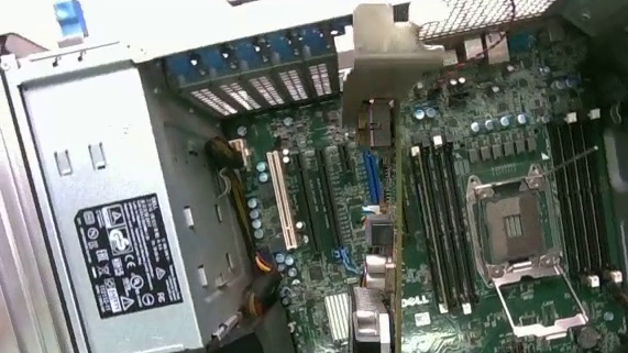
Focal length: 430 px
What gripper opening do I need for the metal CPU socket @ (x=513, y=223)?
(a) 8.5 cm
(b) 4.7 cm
(b) 4.7 cm
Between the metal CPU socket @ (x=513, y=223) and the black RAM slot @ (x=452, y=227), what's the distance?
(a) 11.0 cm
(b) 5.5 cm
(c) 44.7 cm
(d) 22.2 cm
(b) 5.5 cm
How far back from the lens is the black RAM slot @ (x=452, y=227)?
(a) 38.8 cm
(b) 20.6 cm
(a) 38.8 cm
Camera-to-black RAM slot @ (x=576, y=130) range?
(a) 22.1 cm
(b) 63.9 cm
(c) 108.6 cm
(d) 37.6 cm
(d) 37.6 cm
